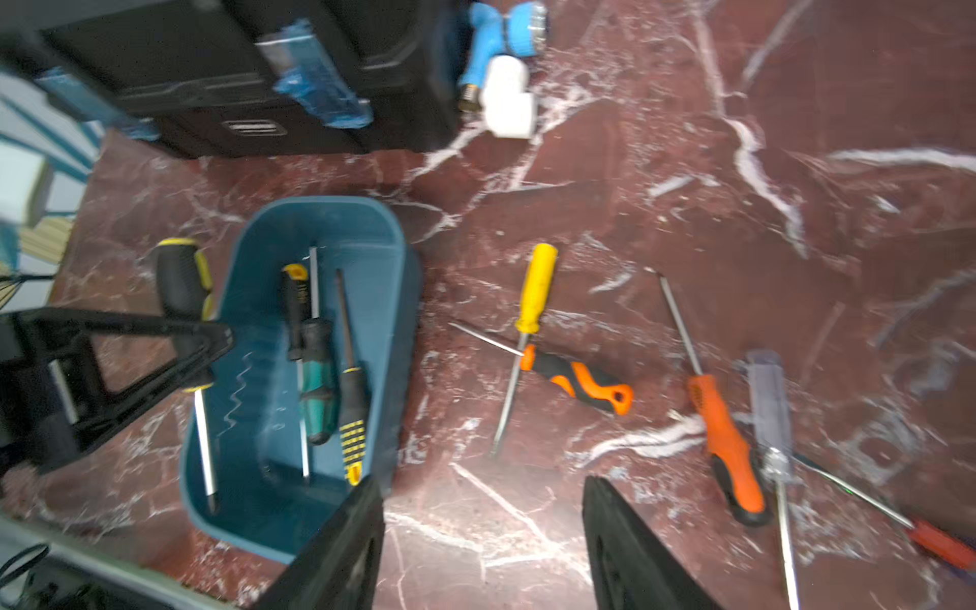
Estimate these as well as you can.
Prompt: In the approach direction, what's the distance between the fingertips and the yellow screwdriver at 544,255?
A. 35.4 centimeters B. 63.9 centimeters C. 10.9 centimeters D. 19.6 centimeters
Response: D

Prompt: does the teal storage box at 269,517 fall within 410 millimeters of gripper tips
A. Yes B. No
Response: A

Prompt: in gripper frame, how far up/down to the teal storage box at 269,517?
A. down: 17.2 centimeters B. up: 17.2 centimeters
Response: A

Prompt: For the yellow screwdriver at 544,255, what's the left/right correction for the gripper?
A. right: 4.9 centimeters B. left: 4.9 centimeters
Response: A

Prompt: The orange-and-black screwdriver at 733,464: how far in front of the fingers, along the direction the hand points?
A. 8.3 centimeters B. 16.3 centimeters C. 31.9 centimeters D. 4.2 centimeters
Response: A

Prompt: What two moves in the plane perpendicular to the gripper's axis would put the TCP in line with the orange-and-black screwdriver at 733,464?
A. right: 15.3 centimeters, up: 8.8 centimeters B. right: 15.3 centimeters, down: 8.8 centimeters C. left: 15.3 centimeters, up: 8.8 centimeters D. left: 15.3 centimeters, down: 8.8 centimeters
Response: B

